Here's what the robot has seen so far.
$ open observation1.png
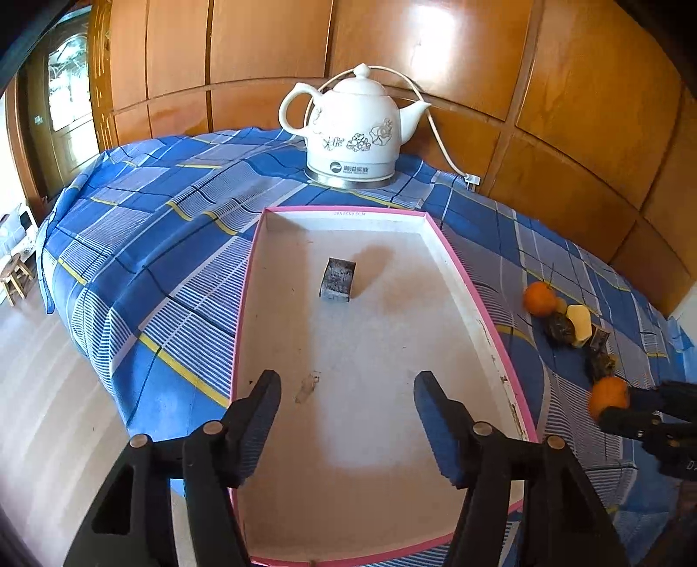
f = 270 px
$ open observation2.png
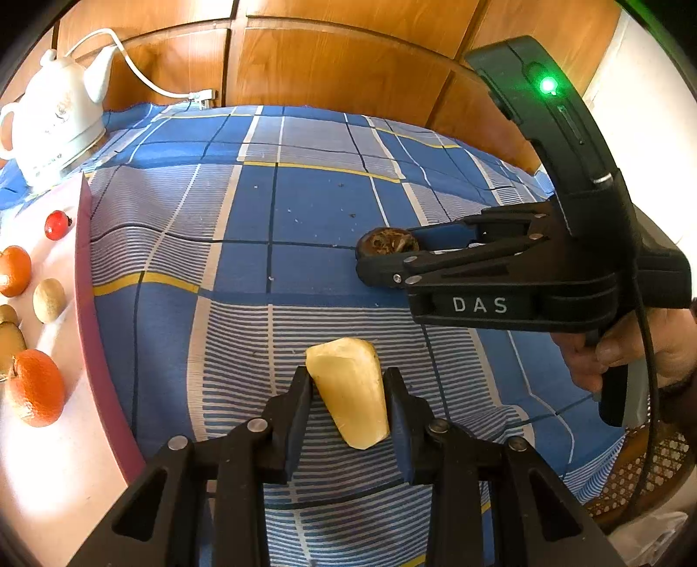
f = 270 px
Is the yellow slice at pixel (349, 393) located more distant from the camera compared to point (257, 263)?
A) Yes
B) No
B)
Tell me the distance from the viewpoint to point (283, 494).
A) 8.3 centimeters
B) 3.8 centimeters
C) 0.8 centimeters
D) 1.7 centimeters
A)
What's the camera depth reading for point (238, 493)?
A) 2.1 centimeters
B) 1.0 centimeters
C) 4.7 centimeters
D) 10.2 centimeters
C)
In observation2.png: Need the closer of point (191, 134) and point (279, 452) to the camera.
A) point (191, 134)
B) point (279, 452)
B)
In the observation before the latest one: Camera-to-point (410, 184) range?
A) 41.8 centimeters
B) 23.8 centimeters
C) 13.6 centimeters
A)
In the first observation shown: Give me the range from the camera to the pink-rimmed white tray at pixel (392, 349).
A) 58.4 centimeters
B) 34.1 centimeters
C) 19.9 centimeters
C)
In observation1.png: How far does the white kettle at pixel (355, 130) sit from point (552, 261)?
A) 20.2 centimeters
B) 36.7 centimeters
B)
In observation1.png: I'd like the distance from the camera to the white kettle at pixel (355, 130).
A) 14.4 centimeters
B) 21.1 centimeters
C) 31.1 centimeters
C)
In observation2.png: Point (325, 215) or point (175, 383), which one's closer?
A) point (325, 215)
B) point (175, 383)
B)
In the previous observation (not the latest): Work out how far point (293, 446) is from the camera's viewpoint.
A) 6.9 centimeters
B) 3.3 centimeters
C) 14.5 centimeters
C)
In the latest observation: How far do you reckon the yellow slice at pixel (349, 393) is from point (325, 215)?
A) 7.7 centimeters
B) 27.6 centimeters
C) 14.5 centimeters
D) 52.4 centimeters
C)
